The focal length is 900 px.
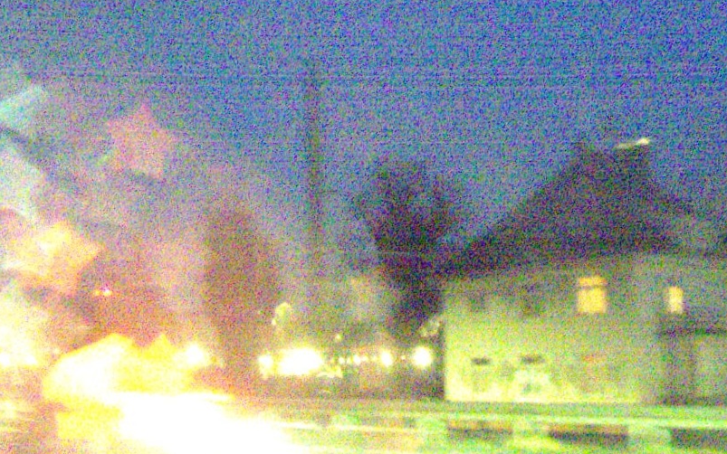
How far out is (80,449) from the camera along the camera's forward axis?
15067 millimetres

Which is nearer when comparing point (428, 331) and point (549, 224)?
point (549, 224)

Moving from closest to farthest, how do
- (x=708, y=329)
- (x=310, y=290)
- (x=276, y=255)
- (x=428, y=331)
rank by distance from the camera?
(x=310, y=290)
(x=708, y=329)
(x=428, y=331)
(x=276, y=255)

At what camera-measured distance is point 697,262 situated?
4263 cm

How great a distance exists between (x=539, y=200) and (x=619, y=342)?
35.2ft

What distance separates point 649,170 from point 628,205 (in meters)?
6.83

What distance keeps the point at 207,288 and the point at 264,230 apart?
7.16 m

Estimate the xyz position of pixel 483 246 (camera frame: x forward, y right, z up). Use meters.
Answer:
(48.53, 6.53, -0.99)

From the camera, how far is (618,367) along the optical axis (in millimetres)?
39949

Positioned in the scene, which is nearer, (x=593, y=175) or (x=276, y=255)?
(x=593, y=175)

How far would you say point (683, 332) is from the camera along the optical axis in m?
39.7

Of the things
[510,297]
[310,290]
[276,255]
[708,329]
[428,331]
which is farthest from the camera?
[276,255]

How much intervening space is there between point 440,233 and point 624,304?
104ft

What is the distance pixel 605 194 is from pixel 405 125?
146ft

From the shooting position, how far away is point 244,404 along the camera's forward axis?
1401cm

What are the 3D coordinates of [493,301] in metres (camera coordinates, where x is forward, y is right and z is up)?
(46.07, 6.76, -3.69)

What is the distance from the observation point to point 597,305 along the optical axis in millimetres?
41883

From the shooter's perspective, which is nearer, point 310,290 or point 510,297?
point 310,290

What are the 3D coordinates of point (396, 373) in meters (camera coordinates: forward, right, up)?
(68.49, 2.58, -10.82)

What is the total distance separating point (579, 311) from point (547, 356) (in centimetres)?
274

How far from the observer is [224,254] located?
69.5 m

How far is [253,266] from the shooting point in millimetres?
71014

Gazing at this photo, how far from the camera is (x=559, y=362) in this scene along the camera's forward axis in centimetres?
4264
